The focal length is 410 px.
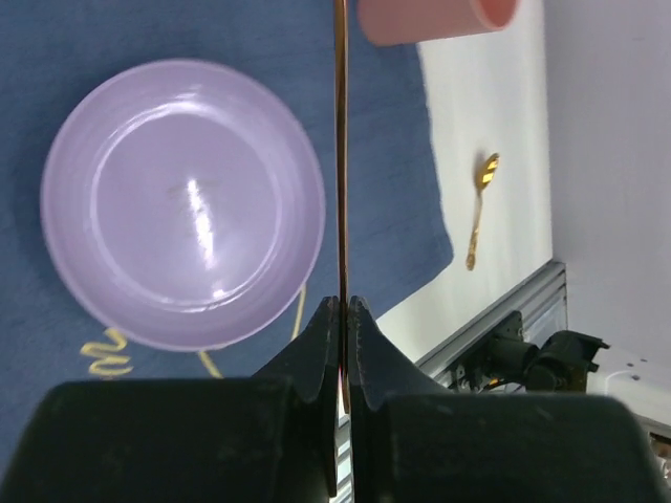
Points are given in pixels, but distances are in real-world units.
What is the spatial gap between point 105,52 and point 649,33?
737mm

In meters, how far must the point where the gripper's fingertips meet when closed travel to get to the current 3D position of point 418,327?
0.381

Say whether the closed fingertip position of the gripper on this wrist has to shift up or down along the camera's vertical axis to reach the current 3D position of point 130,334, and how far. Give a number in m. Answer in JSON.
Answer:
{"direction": "down", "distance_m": 0.033}

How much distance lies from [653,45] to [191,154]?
2.311ft

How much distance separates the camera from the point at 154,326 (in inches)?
10.82

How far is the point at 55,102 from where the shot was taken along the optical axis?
0.241 meters

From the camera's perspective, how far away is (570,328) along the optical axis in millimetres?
851

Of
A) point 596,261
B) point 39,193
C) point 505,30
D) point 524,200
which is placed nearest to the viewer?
point 39,193

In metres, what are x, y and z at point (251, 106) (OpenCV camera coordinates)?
(-0.068, -0.111, 0.310)

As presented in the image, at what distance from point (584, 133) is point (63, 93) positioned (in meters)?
0.765

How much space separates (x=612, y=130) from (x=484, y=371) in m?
0.459

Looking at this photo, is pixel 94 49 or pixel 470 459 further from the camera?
pixel 94 49

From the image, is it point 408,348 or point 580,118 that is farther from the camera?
point 580,118

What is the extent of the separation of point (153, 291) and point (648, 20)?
0.770m

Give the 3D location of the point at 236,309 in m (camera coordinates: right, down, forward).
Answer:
(-0.083, 0.046, 0.325)

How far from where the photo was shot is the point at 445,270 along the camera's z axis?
538 millimetres

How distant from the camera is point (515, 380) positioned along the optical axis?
575 mm

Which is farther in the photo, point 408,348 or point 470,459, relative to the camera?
point 408,348

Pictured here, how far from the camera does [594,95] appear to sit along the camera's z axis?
68.3cm

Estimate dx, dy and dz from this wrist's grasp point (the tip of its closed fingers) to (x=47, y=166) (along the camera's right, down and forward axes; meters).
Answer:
(-0.161, -0.066, 0.071)

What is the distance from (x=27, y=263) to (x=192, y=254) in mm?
99

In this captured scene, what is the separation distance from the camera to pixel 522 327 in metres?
0.698

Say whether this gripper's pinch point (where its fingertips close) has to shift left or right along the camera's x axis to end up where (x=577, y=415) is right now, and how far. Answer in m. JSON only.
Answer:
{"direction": "right", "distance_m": 0.017}

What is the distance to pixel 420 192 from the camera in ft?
1.585

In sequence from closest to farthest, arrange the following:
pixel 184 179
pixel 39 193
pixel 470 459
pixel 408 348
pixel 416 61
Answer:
pixel 470 459 < pixel 39 193 < pixel 184 179 < pixel 416 61 < pixel 408 348

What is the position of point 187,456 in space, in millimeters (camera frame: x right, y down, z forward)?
(-11, 15, 30)

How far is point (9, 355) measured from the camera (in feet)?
0.776
